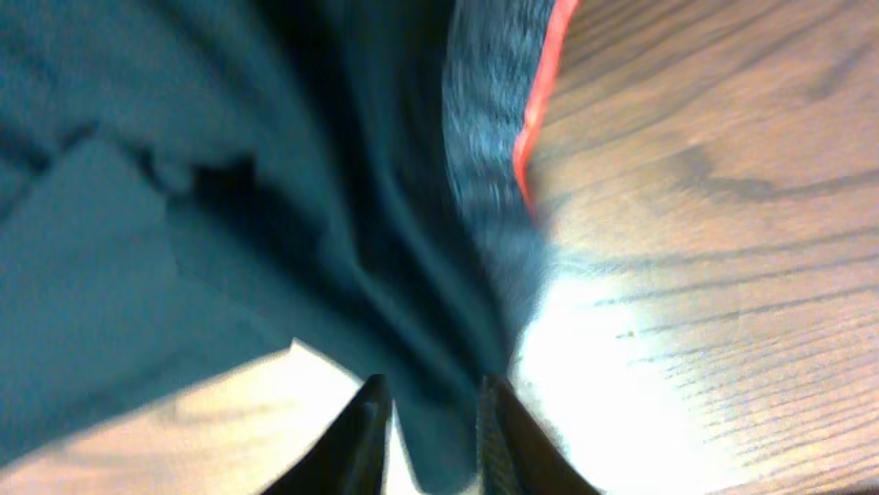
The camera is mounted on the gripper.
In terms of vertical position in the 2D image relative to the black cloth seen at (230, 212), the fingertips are further down.
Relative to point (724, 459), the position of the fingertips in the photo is higher.
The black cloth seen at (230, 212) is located 16.1 cm from the end effector's fingertips.
